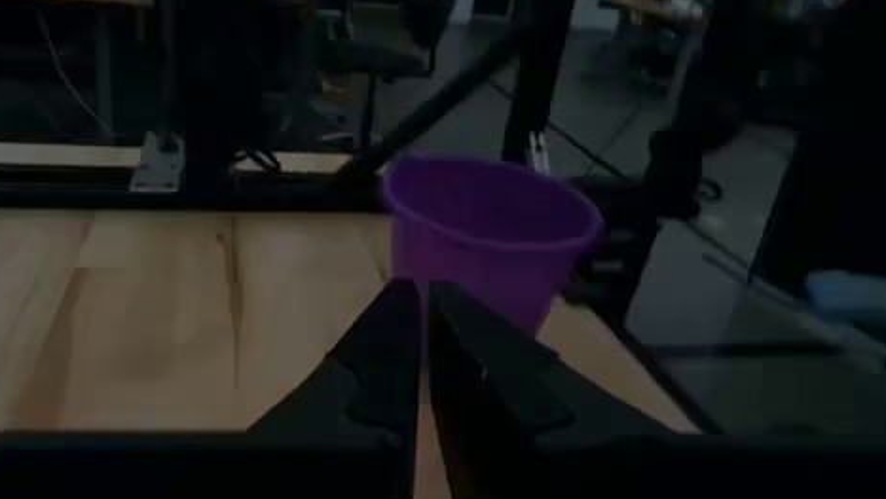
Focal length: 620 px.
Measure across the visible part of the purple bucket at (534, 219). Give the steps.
Actual span ≈ 13.4 cm
Edge pixels: (387, 204), (574, 266)
Span in pixels = √((574 − 387)² + (266 − 204)²) = 197 px
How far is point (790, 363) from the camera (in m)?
2.036
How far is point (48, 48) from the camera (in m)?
3.006
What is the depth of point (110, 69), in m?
3.005
